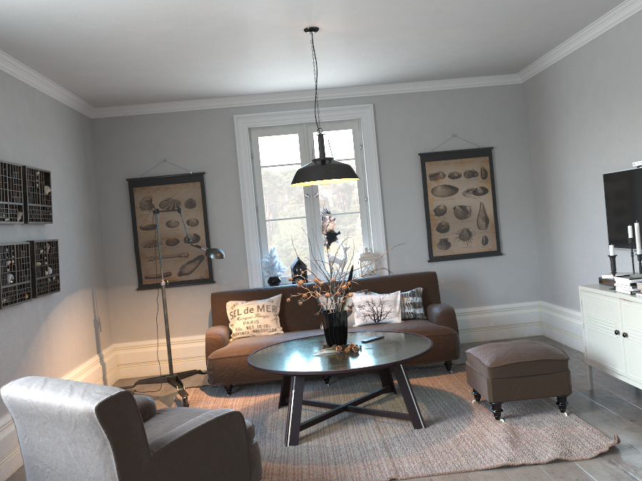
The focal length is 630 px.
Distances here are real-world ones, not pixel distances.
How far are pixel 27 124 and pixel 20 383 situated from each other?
2.59 m

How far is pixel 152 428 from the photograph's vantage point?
10.6 ft

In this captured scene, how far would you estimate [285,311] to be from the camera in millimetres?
5884

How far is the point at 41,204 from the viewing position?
4746 millimetres

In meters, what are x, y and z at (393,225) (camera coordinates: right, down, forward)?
(0.75, -0.16, 6.57)

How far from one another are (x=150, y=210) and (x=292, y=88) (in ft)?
6.18

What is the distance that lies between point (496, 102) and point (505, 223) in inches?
49.9

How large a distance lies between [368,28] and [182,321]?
3.54m

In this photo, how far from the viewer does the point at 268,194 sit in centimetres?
654

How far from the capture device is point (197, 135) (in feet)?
21.2

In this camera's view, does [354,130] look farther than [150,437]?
Yes

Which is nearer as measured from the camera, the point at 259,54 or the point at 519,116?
the point at 259,54

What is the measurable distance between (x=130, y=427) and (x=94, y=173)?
4350 mm

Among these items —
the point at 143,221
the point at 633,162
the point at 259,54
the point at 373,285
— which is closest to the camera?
the point at 633,162

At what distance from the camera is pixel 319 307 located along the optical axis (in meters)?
5.90

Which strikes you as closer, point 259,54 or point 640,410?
point 640,410

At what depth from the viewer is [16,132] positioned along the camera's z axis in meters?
4.58

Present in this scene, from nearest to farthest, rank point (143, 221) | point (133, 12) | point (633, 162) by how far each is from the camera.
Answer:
point (133, 12)
point (633, 162)
point (143, 221)

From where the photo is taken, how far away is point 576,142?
18.1ft

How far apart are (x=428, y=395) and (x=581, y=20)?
121 inches

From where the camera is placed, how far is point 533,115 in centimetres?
638

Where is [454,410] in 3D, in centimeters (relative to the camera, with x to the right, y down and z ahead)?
(92, 117, 438)

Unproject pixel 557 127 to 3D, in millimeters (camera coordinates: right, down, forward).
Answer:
(2205, -1051, 5864)
